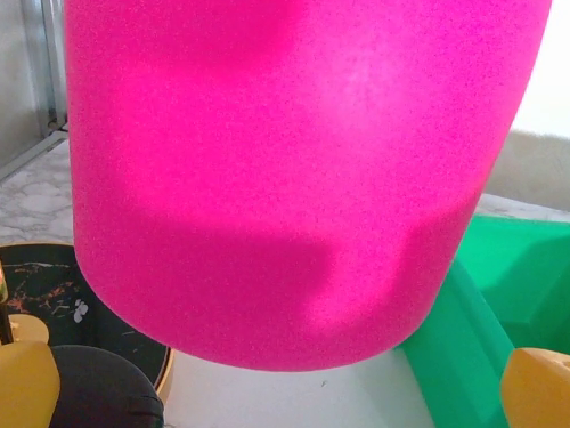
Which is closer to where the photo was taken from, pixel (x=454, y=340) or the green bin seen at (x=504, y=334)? The green bin seen at (x=504, y=334).
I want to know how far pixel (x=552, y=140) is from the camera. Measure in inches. That's 18.0 inches.
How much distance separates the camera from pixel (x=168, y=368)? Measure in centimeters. Its depth is about 21.0 centimeters.
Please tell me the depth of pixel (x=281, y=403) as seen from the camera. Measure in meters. I'd estimate 0.226 meters.
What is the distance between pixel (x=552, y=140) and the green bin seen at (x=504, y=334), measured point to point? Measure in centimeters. Looks like 35.1 centimeters.
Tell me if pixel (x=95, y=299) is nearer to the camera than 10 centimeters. No
